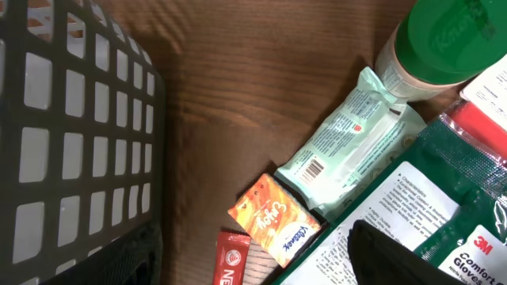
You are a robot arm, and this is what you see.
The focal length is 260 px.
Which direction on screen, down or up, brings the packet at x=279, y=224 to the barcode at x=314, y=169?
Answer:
up
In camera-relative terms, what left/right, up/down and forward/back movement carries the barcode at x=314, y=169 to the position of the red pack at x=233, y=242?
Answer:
left: 79 mm, then down: 78 mm, then forward: 19 mm
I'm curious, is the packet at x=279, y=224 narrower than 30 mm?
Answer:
no
